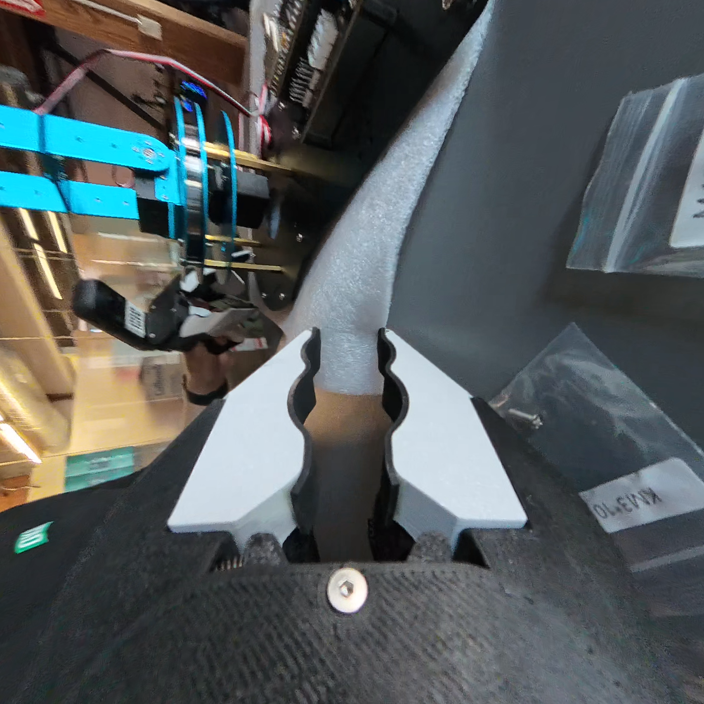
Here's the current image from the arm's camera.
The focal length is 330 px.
The camera's distance to the point at (86, 359) is greater than its distance to the point at (639, 442) by 230.7 cm.
From the lens, the circuit board @ (312, 48) is about 14.3 cm away.
From the lens, the point at (129, 48) is about 247.0 cm away.
Comparing the point at (662, 515) and the point at (24, 45), the more distant object is the point at (24, 45).
Going straight from the point at (639, 442) to the circuit board @ (312, 48) covers 18.2 cm.
From the lens, the point at (473, 289) is about 11.6 cm away.
From where the picture was taken, the point at (356, 371) is about 17.0 cm away.
The segment joining the point at (473, 289) and the point at (129, 48) has a length of 360.8 cm.
